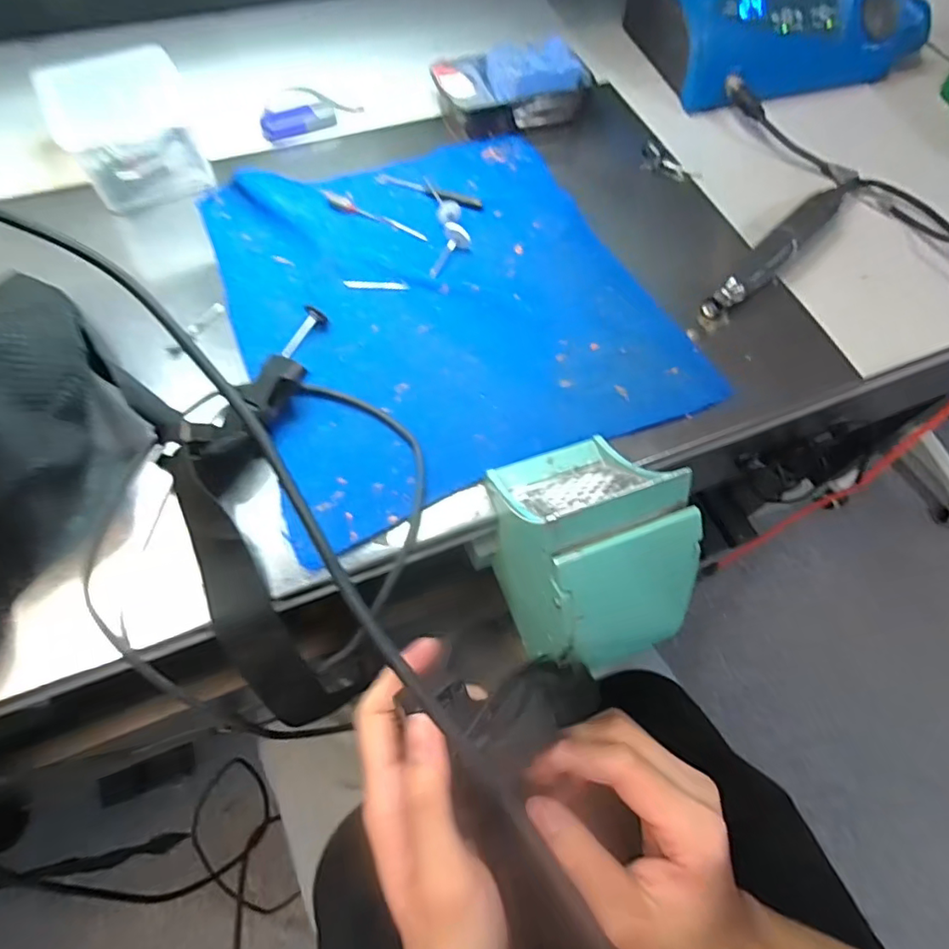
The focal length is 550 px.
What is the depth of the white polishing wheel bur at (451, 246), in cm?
39.0
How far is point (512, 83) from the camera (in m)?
0.447
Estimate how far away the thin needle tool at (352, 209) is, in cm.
40.9
